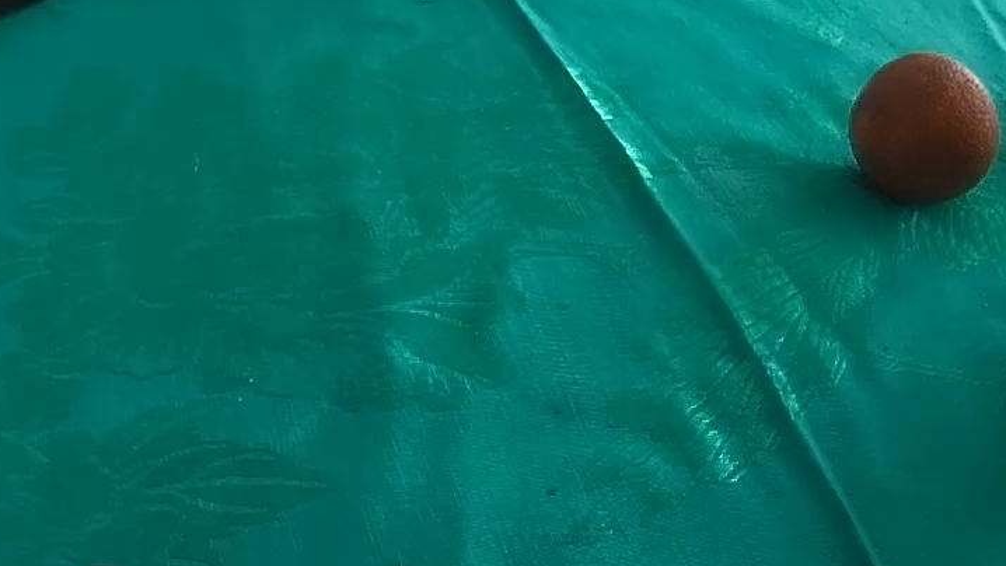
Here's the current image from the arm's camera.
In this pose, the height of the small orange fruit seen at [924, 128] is 2.9 centimeters.
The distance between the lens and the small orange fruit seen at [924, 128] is 15.0 centimeters.
